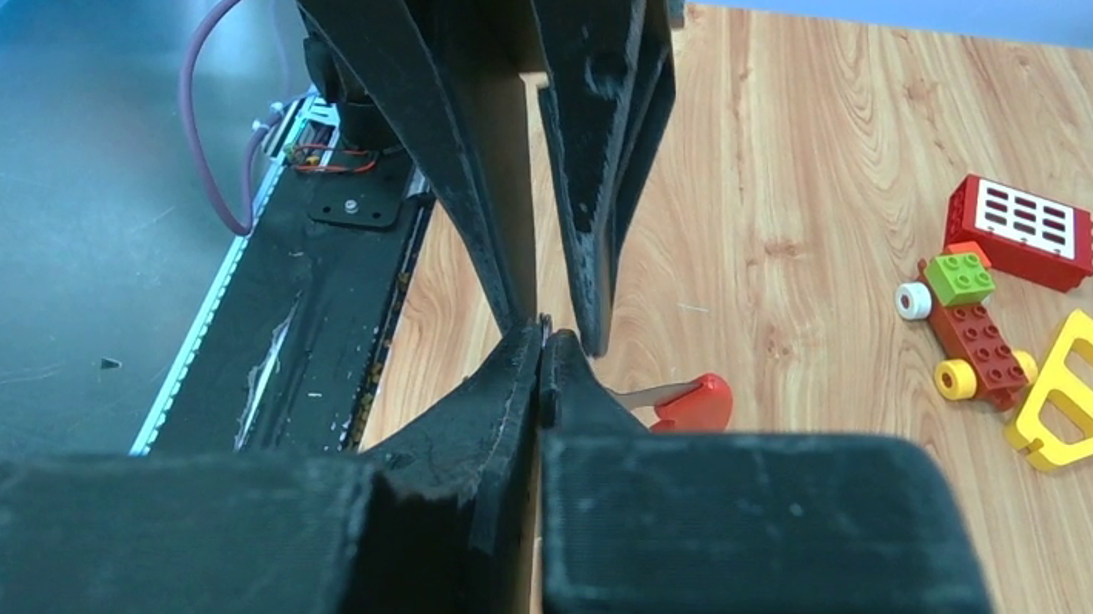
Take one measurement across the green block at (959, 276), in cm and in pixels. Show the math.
Actual span ≈ 3.6 cm
Edges: (959, 254), (959, 303)
Span in pixels = 303 − 254 = 49 px
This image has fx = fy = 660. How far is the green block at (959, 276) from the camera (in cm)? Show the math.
Depth = focal length × actual span / span in pixels = 660 × 3.6 / 49 = 48.5 cm
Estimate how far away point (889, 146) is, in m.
0.604
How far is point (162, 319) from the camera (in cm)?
46.6
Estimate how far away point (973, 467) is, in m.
0.435
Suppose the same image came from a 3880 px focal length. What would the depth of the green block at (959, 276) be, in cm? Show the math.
Depth = focal length × actual span / span in pixels = 3880 × 3.6 / 49 = 285.1 cm
